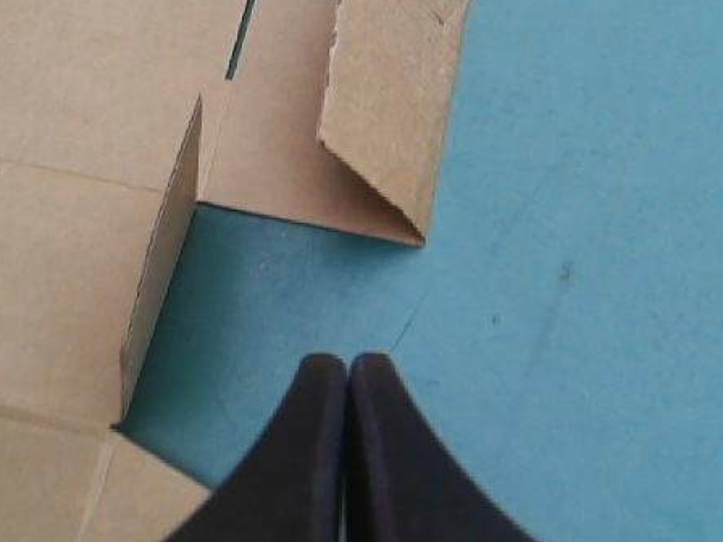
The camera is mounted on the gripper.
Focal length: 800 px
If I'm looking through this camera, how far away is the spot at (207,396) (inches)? 13.1
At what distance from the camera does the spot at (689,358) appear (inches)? 13.5
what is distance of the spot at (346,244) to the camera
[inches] 13.8
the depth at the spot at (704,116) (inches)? 14.6
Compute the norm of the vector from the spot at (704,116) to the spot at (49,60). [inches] 12.1
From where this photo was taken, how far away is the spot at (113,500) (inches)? 12.6
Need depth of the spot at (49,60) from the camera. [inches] 14.4
